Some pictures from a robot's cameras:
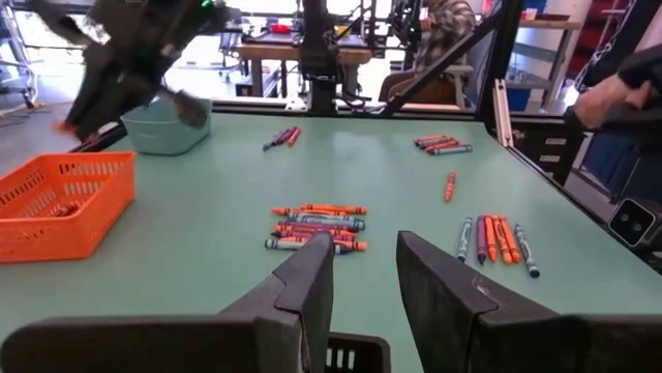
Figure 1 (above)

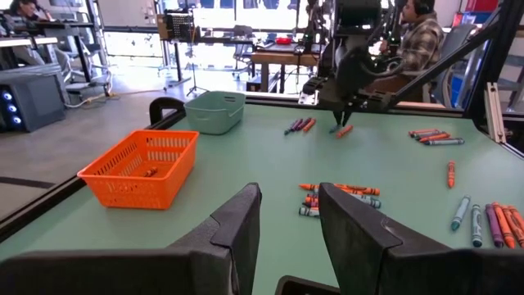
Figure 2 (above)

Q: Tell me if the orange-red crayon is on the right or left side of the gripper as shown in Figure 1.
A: right
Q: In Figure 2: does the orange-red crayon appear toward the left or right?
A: right
